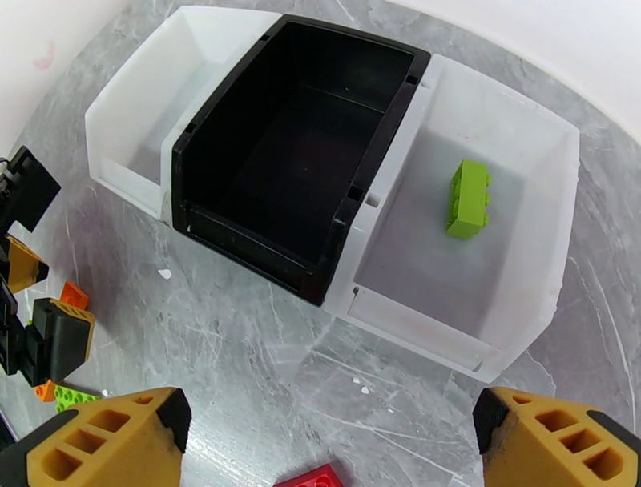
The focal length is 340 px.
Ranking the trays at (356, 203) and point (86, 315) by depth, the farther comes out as point (86, 315).
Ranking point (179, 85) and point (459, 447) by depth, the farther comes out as point (179, 85).
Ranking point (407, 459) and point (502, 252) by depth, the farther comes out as point (502, 252).
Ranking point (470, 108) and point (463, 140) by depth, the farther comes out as point (463, 140).
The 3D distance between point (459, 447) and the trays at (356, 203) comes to 0.189 m.
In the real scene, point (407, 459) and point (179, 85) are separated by 0.391 m, point to point.
